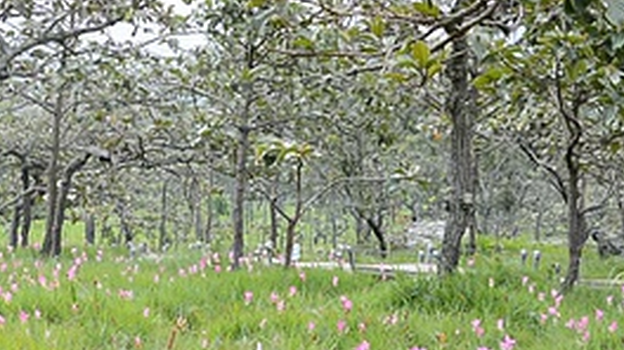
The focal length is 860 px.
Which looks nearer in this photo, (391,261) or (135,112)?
(135,112)

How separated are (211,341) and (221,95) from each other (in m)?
6.19

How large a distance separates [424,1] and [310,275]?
6.91 m

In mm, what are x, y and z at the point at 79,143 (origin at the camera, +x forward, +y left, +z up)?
(14664, 4051, 542)

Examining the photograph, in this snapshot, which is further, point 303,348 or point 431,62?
point 303,348

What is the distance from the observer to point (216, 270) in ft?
33.4

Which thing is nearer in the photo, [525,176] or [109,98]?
[109,98]

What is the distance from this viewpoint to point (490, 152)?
2387cm

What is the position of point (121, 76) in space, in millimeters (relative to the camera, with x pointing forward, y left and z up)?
(9951, 2238, 1153)

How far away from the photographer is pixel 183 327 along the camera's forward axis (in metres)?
6.21

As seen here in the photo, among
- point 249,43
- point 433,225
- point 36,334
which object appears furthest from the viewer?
point 433,225

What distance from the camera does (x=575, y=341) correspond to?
6768mm

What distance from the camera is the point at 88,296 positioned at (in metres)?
7.31

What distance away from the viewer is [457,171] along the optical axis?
9.23 m

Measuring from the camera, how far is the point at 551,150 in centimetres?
1397

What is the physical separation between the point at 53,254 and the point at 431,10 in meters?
12.5

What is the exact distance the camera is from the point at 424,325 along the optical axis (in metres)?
7.08

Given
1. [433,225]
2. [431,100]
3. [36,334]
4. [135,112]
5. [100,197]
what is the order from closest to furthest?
[36,334], [431,100], [135,112], [100,197], [433,225]

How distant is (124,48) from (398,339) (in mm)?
4930

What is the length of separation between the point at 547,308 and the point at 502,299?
0.36 meters

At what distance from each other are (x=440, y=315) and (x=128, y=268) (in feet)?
14.6

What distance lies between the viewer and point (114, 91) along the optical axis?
11.2m

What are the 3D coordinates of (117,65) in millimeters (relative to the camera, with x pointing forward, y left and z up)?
(9992, 2306, 1300)
